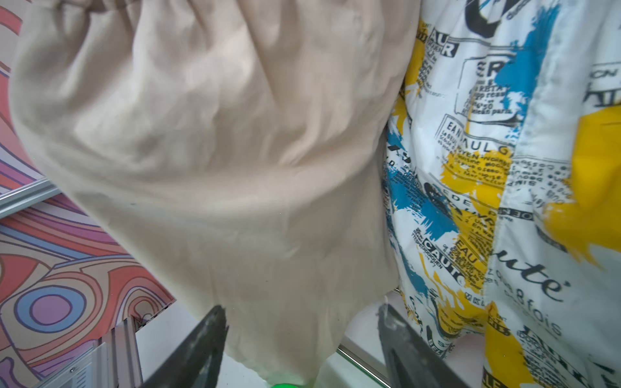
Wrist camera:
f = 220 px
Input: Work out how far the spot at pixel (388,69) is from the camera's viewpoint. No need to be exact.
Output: Roughly 19 cm.
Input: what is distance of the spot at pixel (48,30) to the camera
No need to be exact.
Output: 9 cm, roughly.
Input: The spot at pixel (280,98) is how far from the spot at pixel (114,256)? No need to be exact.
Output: I'd say 62 cm.
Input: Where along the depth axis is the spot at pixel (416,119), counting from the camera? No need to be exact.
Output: Close to 20 cm.
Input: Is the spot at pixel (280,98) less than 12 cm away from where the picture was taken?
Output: No.
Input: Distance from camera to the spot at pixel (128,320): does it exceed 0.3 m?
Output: Yes.
